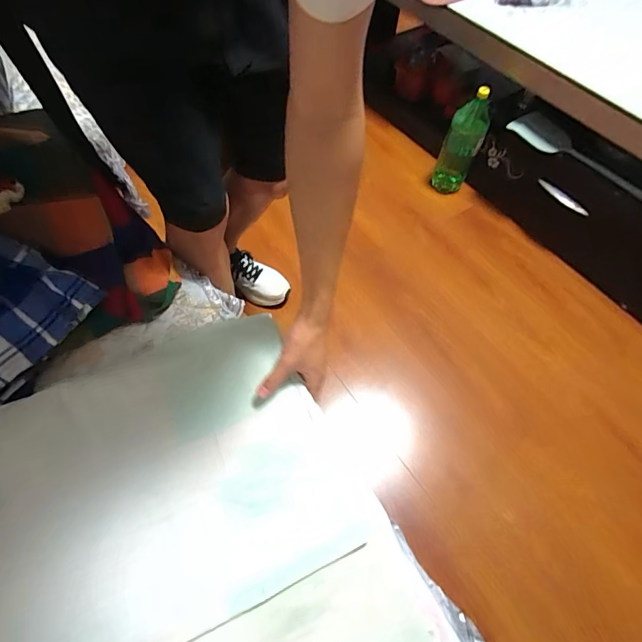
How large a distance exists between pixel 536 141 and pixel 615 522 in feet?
3.114

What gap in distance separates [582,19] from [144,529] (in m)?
2.150

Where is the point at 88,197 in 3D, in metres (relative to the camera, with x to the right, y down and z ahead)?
(-0.352, -0.188, 0.602)

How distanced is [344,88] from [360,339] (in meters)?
0.752

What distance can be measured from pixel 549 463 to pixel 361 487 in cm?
63.9

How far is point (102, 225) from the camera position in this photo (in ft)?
2.003

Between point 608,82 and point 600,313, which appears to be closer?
point 600,313

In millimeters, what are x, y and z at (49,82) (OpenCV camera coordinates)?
(-318, -279, 464)

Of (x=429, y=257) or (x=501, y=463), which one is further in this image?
(x=429, y=257)

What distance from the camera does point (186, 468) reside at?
1.535 ft

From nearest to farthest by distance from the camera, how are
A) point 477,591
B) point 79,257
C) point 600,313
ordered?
point 79,257
point 477,591
point 600,313

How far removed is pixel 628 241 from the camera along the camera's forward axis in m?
1.025

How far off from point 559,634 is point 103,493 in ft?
2.716

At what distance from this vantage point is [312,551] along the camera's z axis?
44.1 cm

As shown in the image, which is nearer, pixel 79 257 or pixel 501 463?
pixel 79 257

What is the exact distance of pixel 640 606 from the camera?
0.752 m

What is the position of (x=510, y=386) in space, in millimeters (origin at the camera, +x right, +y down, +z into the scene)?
(473, 164, 991)

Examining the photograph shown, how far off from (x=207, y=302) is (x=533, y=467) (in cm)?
79.6

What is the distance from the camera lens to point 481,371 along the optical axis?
1009 millimetres

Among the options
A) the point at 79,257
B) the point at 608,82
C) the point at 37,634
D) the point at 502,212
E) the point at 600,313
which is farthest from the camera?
the point at 608,82

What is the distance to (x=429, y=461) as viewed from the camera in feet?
2.873

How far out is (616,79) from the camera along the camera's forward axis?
1.372 meters

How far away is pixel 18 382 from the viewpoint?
19.88 inches
